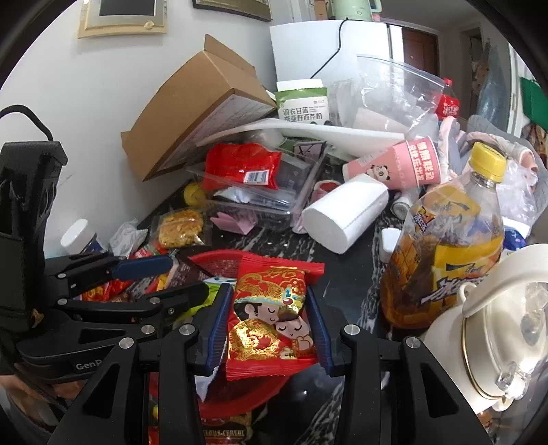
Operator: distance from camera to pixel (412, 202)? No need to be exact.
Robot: 0.31 metres.
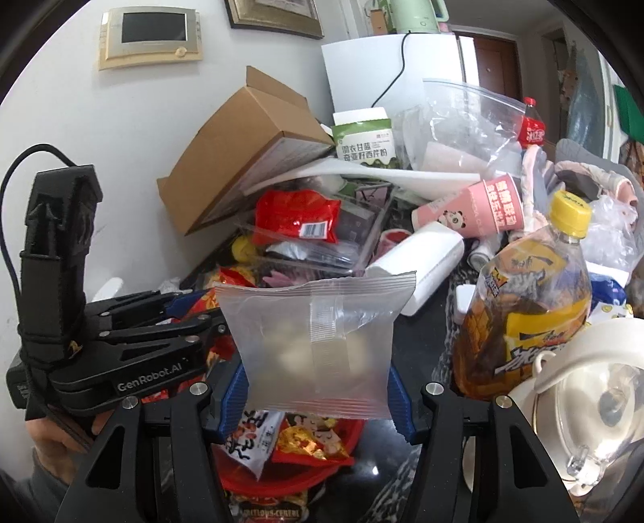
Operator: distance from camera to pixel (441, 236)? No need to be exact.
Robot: 0.30 metres.
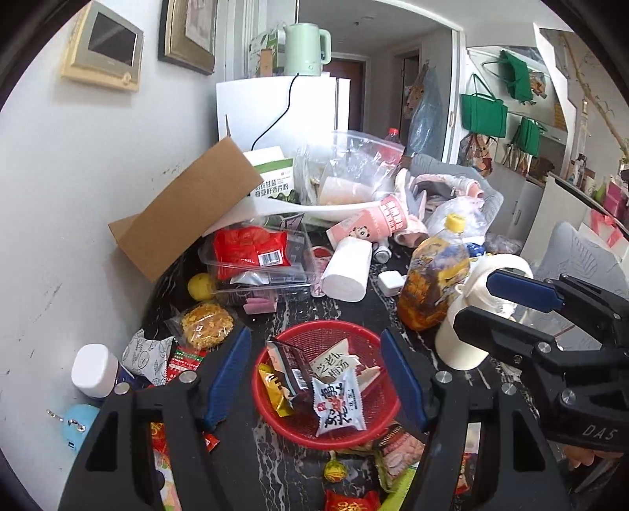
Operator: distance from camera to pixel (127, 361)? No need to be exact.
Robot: 0.27 metres.
